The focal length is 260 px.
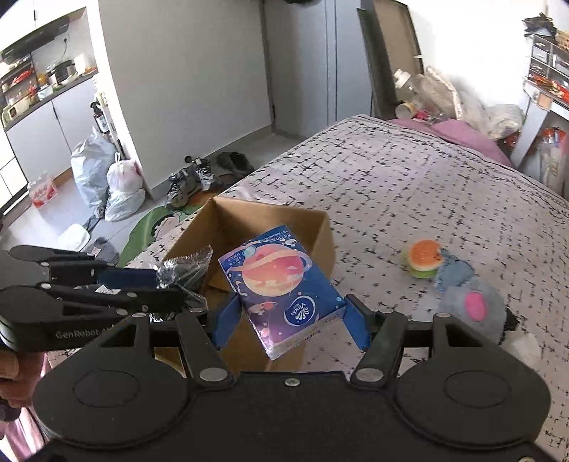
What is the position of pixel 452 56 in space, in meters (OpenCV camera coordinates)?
(0.660, -0.730, 0.755)

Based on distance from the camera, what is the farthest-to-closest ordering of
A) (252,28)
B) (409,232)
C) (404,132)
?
(252,28)
(404,132)
(409,232)

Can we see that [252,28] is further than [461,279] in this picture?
Yes

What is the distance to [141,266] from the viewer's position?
36.0cm

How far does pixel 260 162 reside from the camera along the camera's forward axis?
149.6 cm

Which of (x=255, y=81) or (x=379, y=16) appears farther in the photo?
(x=255, y=81)

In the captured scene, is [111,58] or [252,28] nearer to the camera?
[111,58]

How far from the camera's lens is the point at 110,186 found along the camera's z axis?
118.3 cm

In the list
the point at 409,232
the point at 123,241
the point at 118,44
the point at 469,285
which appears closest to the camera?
the point at 469,285

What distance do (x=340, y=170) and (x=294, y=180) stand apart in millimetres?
94

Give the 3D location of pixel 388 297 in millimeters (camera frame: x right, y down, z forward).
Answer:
(119, 79, 306)

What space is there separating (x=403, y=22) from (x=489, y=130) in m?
0.57

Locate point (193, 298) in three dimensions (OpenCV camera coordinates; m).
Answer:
(-0.078, 0.051, 0.196)

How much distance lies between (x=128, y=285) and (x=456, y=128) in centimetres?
83.1

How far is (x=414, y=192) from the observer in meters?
0.45

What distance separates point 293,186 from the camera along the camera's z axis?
485 mm

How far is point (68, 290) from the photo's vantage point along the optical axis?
0.12m

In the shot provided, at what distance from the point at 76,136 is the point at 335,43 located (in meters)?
2.14

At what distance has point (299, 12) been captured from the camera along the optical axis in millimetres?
1052

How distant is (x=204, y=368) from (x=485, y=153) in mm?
787

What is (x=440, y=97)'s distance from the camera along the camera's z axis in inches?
27.22

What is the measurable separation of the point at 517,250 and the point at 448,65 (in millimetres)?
919

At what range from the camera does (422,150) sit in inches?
21.31
